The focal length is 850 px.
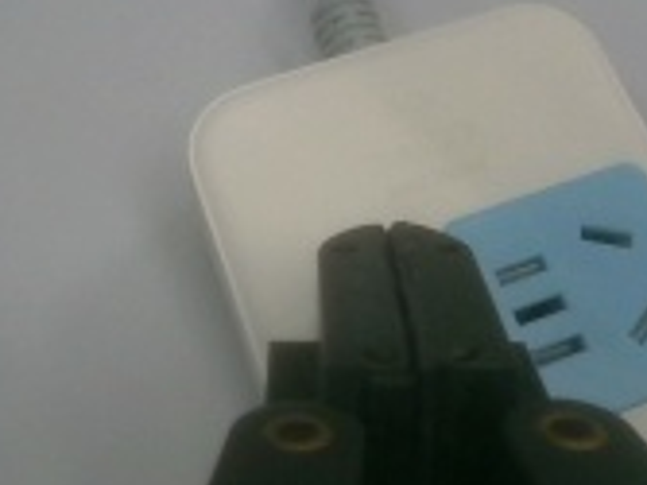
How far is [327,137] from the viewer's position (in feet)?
0.435

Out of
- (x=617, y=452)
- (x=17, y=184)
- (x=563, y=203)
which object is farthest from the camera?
(x=17, y=184)

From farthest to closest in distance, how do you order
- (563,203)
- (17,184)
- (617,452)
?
(17,184)
(563,203)
(617,452)

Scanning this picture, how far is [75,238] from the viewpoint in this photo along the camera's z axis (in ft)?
0.509

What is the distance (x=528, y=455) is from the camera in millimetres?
69

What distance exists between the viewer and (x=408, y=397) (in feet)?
0.254

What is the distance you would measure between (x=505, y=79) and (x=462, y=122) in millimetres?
11

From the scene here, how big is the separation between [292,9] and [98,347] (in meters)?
0.080

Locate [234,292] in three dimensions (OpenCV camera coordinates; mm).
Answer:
(-13, 7, 124)

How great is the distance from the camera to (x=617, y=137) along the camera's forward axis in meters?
0.133

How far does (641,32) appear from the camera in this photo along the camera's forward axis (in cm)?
17.7

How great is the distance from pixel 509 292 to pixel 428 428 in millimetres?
49

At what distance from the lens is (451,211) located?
0.128m

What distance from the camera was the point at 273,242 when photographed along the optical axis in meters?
0.126

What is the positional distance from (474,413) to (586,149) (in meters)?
0.068

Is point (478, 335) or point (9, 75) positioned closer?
point (478, 335)

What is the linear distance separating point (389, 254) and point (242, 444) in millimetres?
33

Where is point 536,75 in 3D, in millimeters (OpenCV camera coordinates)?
(35, -27, 137)

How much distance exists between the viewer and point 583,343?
4.75 inches

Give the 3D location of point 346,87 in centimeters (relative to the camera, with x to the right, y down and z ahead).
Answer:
(0.4, -2.5, 13.6)

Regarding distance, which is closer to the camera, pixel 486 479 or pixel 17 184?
pixel 486 479
